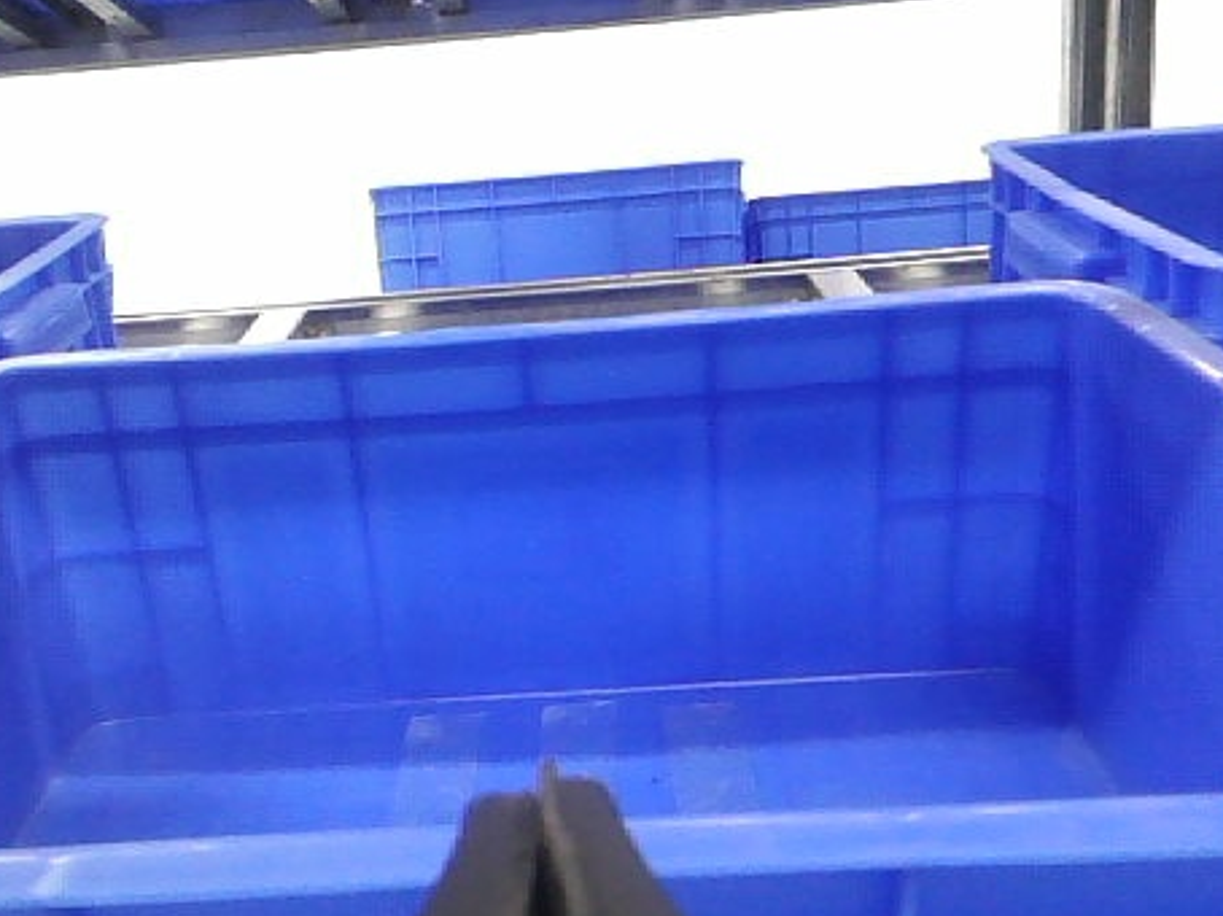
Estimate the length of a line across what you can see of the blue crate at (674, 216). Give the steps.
True size: about 42.7 cm
Edges: (379, 240), (741, 211)
Size in the image = sqrt((741 - 379)^2 + (240 - 211)^2) = 363 px
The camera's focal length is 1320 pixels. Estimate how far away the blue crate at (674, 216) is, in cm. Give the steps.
Depth = focal length * true size / size in the image = 1320 * 42.7 / 363 = 155.3 cm
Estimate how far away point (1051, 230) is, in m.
0.669
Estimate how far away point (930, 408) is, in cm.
50.3
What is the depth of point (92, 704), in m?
0.559
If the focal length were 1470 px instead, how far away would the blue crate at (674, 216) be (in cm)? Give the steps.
Depth = focal length * true size / size in the image = 1470 * 42.7 / 363 = 172.9 cm
